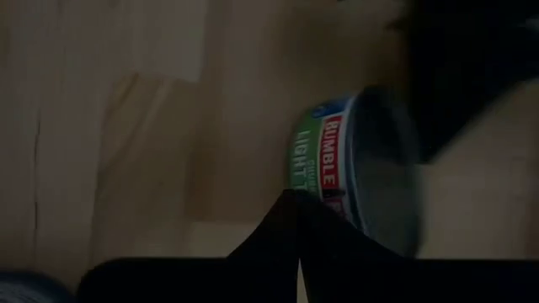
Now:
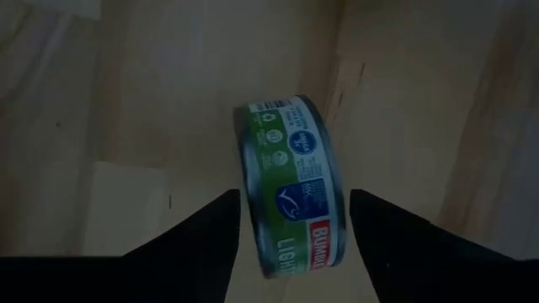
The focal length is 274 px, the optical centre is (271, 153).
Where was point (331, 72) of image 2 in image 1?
hidden
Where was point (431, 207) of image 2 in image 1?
[499, 230]
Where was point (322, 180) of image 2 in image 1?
moved
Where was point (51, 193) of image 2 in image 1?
hidden
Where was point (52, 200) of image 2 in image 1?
hidden
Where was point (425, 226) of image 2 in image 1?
on the gripper
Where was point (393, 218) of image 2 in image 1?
on the gripper
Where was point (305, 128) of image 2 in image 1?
moved
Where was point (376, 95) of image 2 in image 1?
hidden
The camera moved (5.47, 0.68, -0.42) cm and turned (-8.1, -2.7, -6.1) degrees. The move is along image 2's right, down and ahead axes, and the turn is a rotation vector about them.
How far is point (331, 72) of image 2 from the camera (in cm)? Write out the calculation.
In image 1: hidden, so can't triangulate
Depth by eye ≈ 18.0 cm
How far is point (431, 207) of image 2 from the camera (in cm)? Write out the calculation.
In image 1: (499, 230)
Lens distortion: small
Corrected for the turn = (499, 230) rotated by (8.1, 2.7, 6.1) degrees = (505, 216)
Shift in x = 505 - 431 = 74 px
Pixels from centre = 505 - 271 = 234 px
Depth = (focal length * move right - pixels from centre * move ahead) / shift = (274 * 5.47 - 234 * (-0.42)) / 74 = (1498.78 - (-98.28)) / 74 = 1597.06 / 74 = 21.6 cm
